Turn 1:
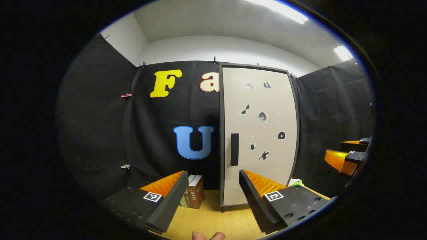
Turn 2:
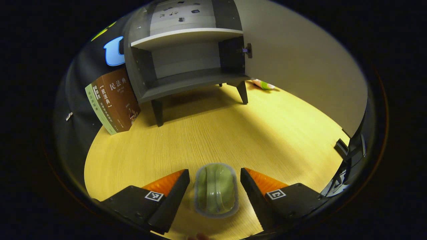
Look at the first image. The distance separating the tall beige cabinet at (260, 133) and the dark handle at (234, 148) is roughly 133 millimetres.
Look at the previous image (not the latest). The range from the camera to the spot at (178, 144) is 829 millimetres.
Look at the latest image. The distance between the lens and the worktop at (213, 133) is 286 millimetres.
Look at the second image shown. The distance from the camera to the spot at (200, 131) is 294 millimetres.
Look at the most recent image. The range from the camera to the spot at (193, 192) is 155 millimetres.
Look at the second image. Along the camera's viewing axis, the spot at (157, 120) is 322 millimetres out.
